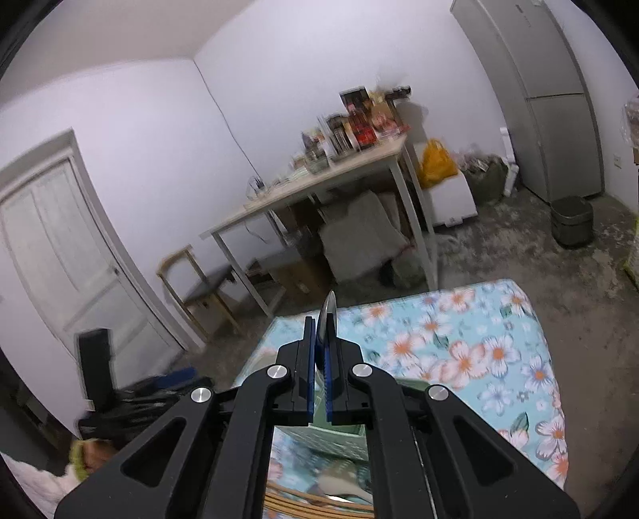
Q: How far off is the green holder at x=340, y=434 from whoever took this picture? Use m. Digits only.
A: 0.16
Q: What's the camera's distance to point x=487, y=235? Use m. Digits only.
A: 1.24
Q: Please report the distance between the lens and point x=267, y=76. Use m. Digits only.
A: 1.82
